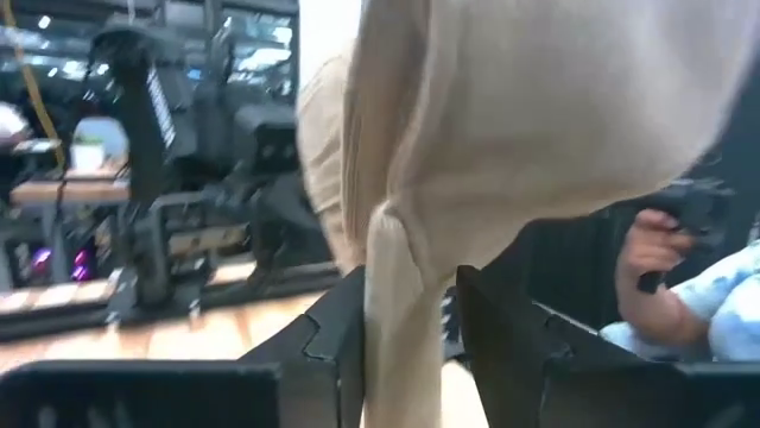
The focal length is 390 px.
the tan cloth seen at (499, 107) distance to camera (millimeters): 88
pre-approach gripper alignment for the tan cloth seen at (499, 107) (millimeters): right: 17, up: 49
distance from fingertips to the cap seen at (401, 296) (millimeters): 23
